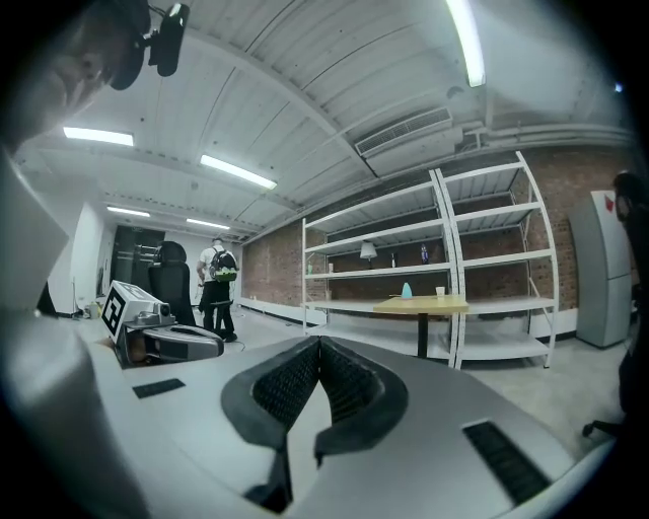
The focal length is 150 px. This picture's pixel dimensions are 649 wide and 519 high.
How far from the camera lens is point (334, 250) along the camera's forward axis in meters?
2.458

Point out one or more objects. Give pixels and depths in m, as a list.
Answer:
- brick wall (273,269): 4.165 m

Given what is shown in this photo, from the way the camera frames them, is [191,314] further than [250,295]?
No

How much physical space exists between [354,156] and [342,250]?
1.479m

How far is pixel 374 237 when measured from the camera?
172.5cm

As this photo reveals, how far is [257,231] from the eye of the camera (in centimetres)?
487.3

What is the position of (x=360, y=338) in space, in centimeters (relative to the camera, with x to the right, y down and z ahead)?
(51.6, 101.8, 185.5)

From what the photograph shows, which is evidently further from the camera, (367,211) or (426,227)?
(367,211)

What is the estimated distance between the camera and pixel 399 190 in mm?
2169

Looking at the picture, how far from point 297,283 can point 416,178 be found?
304.4cm

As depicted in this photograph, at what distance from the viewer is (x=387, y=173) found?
215.1 centimetres

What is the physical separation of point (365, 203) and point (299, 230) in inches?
82.56

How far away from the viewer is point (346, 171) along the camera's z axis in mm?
2557

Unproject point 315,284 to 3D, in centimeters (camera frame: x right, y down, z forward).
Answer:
(-10.8, 47.7, 305.5)

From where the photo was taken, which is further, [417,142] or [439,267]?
[417,142]

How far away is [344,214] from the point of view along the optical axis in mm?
2061

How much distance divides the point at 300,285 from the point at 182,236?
470.3cm

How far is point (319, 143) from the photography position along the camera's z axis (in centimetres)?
192.9
